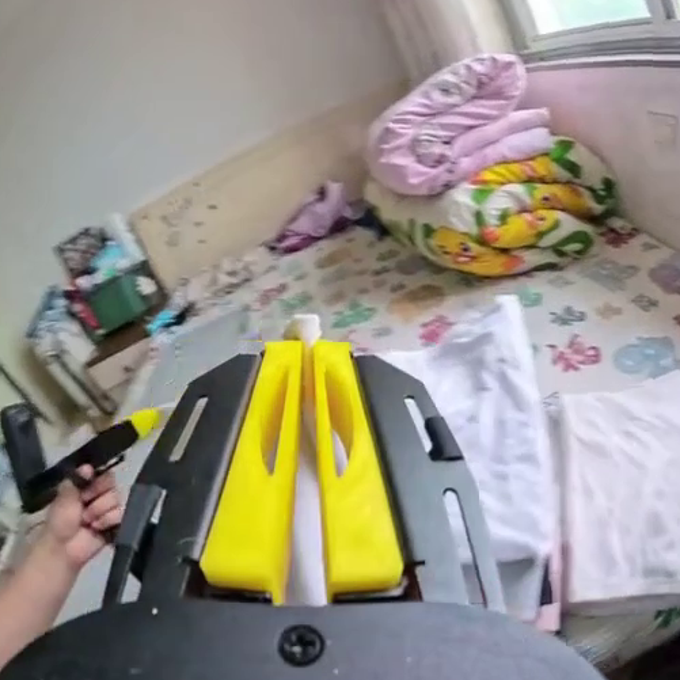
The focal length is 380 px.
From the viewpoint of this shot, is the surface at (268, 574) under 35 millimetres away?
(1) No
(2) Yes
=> (1)
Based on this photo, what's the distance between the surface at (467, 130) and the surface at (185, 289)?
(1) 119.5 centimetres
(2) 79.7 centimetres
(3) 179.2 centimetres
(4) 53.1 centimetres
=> (3)
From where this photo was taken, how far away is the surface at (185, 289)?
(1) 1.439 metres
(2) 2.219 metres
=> (2)
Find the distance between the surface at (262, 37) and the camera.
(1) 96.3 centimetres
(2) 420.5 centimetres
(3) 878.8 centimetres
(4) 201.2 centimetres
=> (4)
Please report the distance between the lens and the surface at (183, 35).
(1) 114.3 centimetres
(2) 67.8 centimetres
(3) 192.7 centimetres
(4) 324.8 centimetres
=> (3)
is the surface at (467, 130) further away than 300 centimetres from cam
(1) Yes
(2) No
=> (2)
